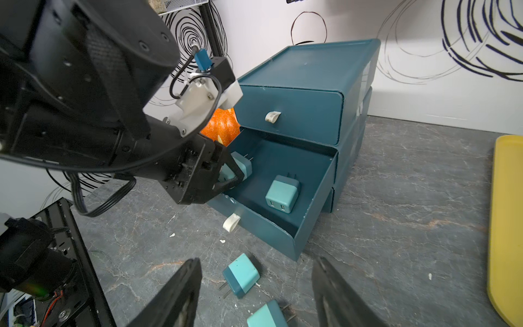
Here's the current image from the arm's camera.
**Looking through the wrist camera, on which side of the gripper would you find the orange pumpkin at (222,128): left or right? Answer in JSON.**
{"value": "left"}

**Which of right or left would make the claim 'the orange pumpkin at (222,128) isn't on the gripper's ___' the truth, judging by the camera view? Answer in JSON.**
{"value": "right"}

